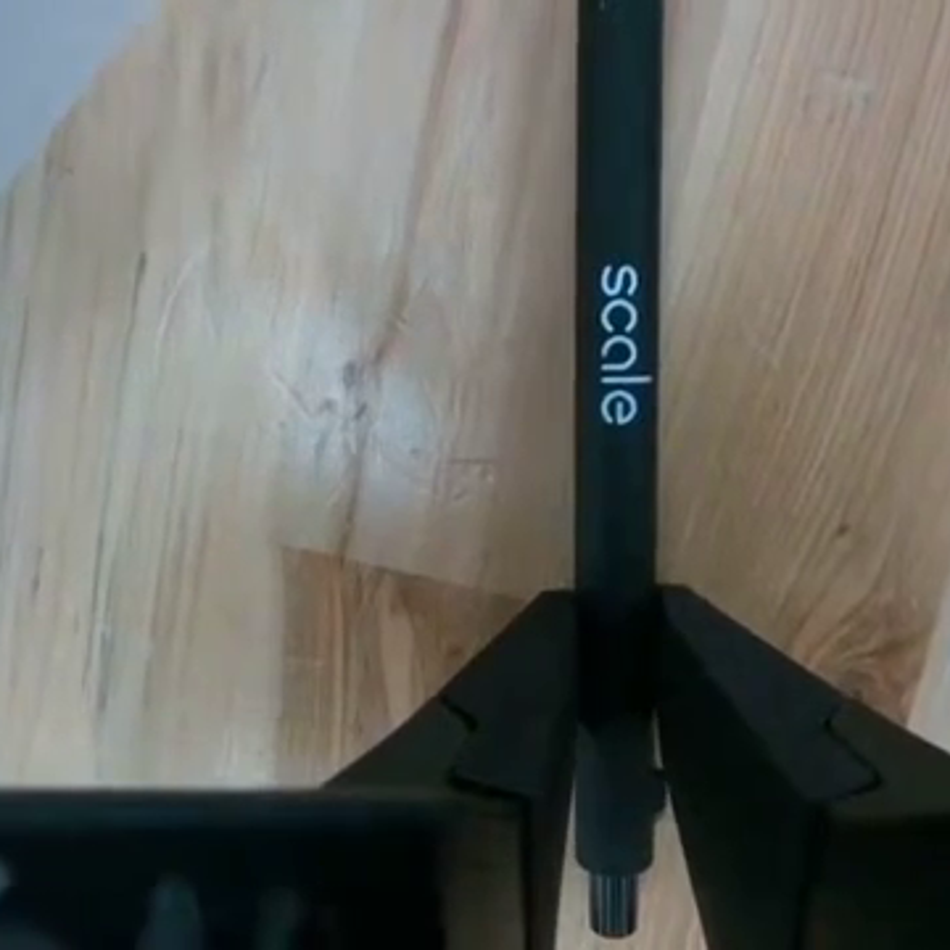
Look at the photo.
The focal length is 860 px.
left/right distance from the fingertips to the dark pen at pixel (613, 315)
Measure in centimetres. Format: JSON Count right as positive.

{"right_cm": -0.2}

